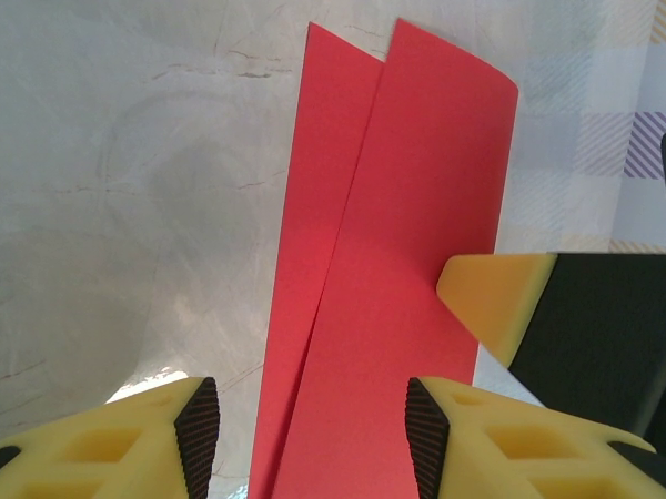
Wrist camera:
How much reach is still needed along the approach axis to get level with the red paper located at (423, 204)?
Approximately 8.5 centimeters.
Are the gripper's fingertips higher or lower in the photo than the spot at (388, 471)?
Higher.
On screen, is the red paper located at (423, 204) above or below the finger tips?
Above.
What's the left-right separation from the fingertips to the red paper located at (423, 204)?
4.3 centimeters to the right.
